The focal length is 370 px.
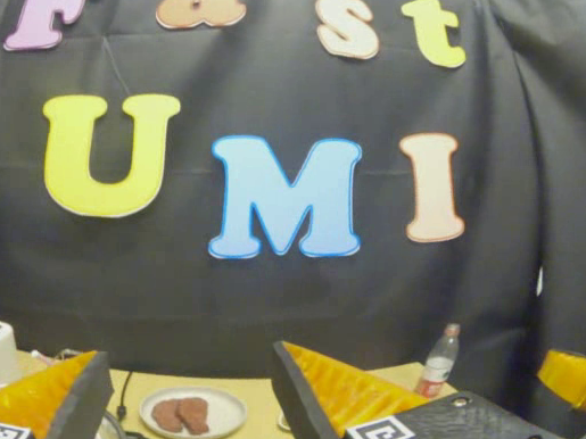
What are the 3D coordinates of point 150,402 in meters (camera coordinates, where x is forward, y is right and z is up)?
(0.599, -0.244, -0.424)

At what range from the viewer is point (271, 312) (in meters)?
0.827

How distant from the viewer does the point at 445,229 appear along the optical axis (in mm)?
892

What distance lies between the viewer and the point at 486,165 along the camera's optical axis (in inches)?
35.13

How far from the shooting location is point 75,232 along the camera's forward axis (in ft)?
2.323

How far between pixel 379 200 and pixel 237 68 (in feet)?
1.554

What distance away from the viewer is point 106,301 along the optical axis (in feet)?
2.445

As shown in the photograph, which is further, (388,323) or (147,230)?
(388,323)

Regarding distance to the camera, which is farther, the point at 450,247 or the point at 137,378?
the point at 450,247

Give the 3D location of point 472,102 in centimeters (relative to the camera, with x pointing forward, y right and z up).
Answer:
(88.4, 52.6, 33.1)

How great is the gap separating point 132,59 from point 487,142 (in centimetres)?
94.8

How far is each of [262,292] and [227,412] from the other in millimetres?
316

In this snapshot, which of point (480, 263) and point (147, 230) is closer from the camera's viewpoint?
point (147, 230)

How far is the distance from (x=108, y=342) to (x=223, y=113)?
0.680m

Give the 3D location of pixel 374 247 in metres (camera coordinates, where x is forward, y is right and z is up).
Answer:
(0.857, 0.198, -0.078)

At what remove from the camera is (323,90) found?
788 mm

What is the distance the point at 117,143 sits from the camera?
2.311ft

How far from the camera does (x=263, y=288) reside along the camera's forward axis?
0.814 metres

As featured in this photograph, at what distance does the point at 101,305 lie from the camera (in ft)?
2.442

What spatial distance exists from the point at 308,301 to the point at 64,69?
85.0 centimetres

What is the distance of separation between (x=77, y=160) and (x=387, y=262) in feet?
2.527
